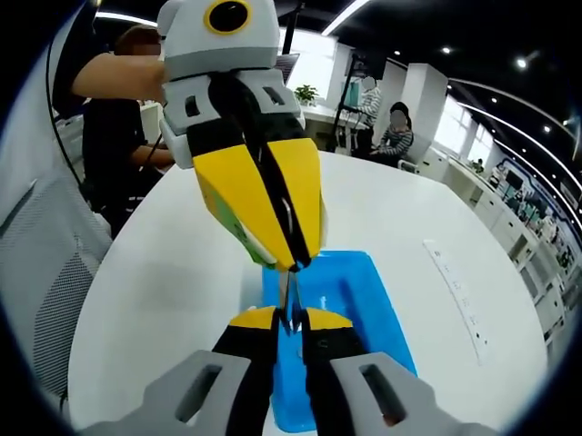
**Question:** Say how far the point at (x=387, y=88) is from the container at (x=364, y=301). Measure in mm. A rough figure will do. Spell it out.
**Answer:** four thousand seven hundred forty-nine millimetres

**Question:** Which one is more in the foreground, the point at (x=192, y=259) or the point at (x=392, y=200)?
**Answer:** the point at (x=192, y=259)

**Question:** How far into the scene is the container at (x=364, y=301), counting from the camera (mm)? A rough figure will do. Spell it out.
**Answer:** one hundred ninety-six millimetres

**Question:** The point at (x=387, y=88) vs the point at (x=291, y=74): how much deeper into the scene is the first (mm)? A rough figure will do. Spell it out.
**Answer:** two thousand five hundred eighty-seven millimetres

**Question:** What's the length of the vector from the point at (x=279, y=74) to the point at (x=212, y=70) (mm)? A rough figure will do. Spell it out.
**Answer:** forty-seven millimetres

**Question:** please estimate depth for the point at (x=212, y=70)
Measure in mm. A rough figure will do. Spell it out.
**Answer:** eighty-eight millimetres

**Question:** Identify the one closer to the camera: the point at (x=279, y=74) or the point at (x=318, y=223).
**Answer:** the point at (x=318, y=223)

**Question:** dist the point at (x=192, y=259) to the point at (x=392, y=200) (mm)? A rough figure will do. Spell it out.
**Answer:** four hundred seventy-seven millimetres

